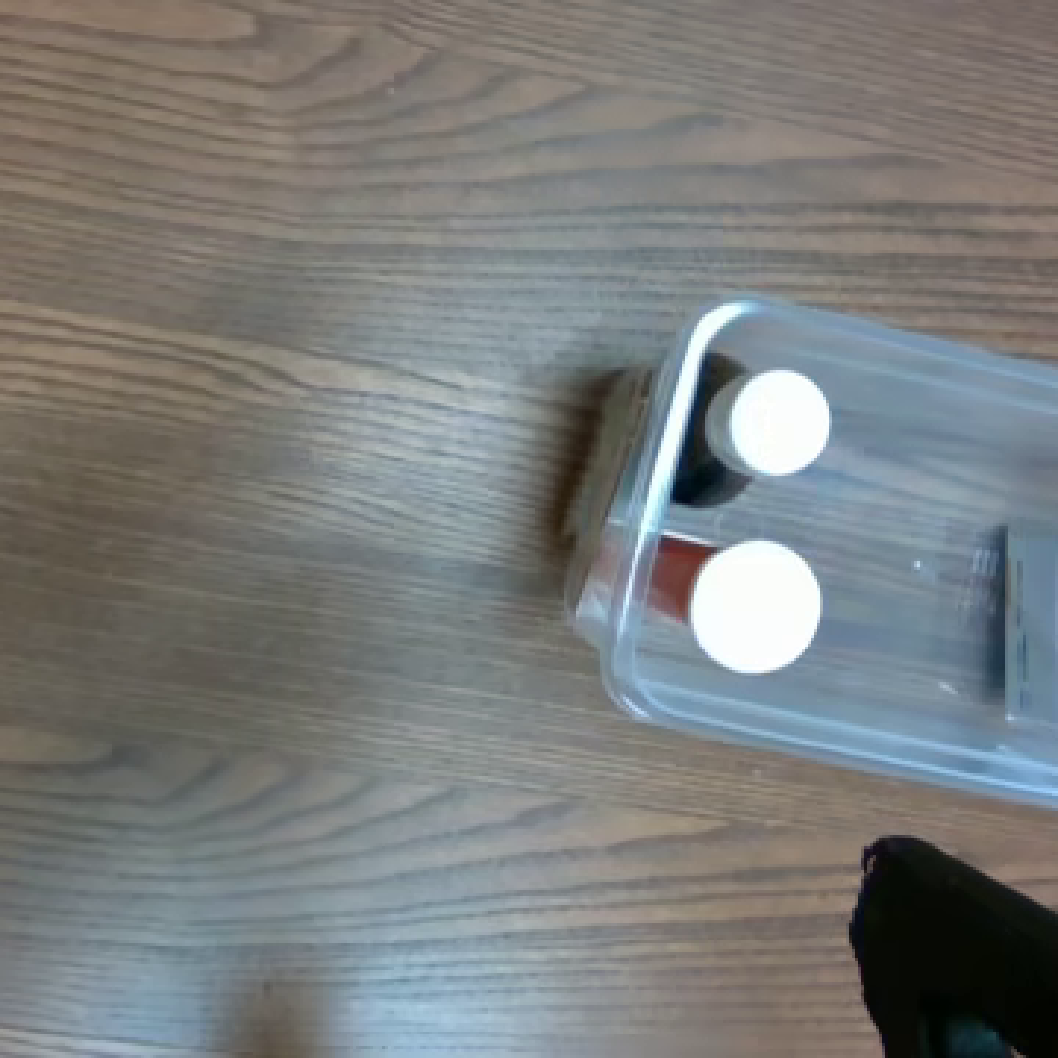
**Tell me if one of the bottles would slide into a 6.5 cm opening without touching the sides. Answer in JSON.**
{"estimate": true}

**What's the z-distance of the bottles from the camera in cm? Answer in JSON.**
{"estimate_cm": 24.6}

